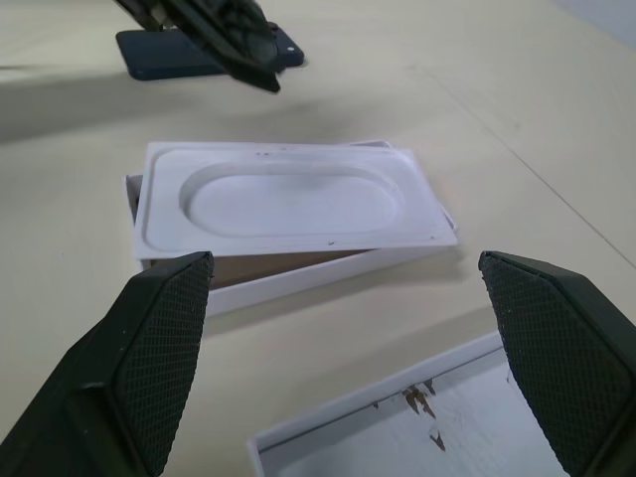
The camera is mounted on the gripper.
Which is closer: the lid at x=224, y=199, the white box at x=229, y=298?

the white box

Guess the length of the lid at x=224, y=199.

approximately 17.6cm

